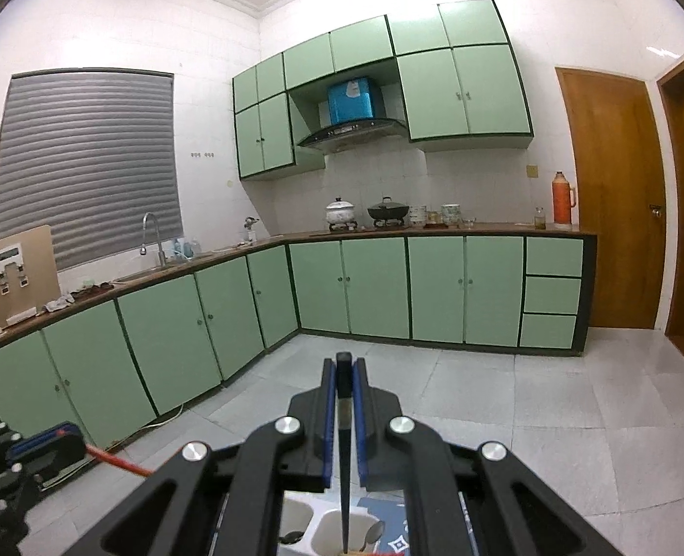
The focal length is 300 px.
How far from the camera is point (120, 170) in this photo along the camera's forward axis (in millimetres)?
1525

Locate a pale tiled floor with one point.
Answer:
(561, 439)

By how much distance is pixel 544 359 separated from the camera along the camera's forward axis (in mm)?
1486

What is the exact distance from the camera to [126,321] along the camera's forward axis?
46.46 inches

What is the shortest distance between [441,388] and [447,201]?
1.371 m

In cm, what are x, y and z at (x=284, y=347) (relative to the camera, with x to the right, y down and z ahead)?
(-43.9, 52.7, 218.8)

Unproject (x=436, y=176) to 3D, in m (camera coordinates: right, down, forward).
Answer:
(0.717, -0.777, 2.104)

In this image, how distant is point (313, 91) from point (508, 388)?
248.5 centimetres

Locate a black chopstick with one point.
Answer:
(344, 463)

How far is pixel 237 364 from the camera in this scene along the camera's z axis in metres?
1.775

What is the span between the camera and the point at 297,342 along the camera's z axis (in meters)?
2.271

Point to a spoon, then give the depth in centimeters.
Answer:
(374,533), 23.1 centimeters

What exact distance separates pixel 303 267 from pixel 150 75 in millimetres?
2056

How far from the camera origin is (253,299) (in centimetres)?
195.0

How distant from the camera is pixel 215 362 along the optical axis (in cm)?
162.5

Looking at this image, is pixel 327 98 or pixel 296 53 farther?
pixel 327 98

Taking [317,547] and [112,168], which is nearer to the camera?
[317,547]

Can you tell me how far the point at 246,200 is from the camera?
2.578 m

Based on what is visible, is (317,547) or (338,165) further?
(338,165)

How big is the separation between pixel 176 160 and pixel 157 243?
2.194 feet
